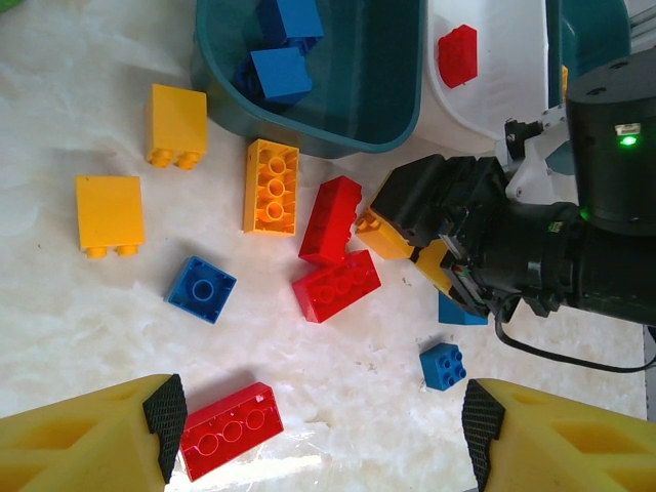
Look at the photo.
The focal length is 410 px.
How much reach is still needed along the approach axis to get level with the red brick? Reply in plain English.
Close to 108 millimetres.
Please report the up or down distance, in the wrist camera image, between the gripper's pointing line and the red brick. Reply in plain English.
Moving 140 millimetres down aligns it.
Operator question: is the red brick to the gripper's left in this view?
Yes
